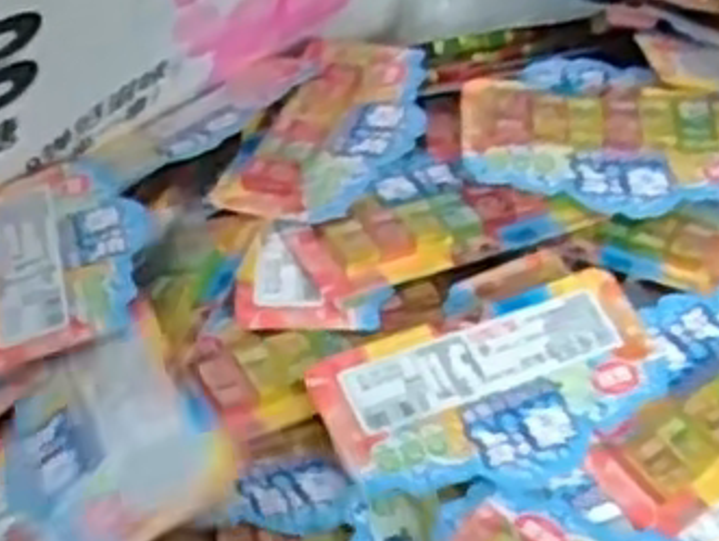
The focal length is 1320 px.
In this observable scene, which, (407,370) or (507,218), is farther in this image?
(507,218)

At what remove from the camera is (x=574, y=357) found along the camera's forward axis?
0.562m

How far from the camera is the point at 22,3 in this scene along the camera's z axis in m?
0.532

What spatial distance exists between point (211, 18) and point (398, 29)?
162mm

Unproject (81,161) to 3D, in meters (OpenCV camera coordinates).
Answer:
(-0.139, -0.054, 0.654)

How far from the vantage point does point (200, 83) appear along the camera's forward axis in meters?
0.681

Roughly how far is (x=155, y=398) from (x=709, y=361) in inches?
9.34

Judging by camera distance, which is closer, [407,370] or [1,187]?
[407,370]

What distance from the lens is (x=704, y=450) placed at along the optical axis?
0.538 metres

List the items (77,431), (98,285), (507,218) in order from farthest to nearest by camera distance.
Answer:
(507,218) → (98,285) → (77,431)

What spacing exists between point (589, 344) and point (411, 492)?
0.341 feet

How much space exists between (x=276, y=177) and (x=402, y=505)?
6.49 inches

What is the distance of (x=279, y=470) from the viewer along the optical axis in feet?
1.754

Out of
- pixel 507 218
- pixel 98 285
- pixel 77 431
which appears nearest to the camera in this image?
pixel 77 431

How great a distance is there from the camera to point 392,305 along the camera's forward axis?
591mm

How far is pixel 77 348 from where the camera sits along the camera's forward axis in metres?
0.529

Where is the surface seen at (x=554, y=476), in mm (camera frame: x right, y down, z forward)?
(78, 83, 535)

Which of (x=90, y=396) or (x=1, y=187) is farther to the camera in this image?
(x=1, y=187)

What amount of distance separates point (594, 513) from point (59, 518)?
0.685ft

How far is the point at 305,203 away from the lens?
1.959ft

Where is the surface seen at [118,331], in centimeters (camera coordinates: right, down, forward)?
(-9.8, 2.5, 53.1)

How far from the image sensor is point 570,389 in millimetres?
555

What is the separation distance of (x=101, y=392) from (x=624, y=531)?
0.692 ft
